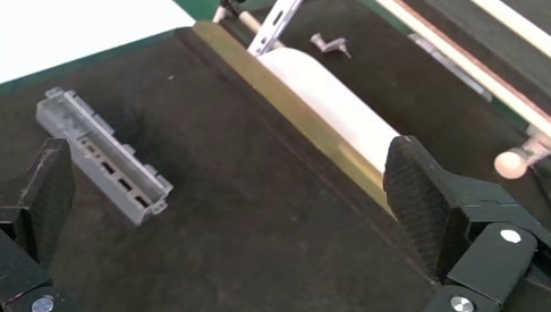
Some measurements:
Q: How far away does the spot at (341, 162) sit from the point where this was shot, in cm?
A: About 56.1 cm
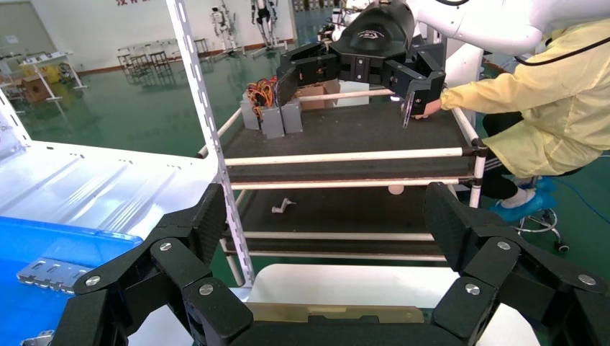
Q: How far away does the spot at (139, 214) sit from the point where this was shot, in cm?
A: About 57.0 cm
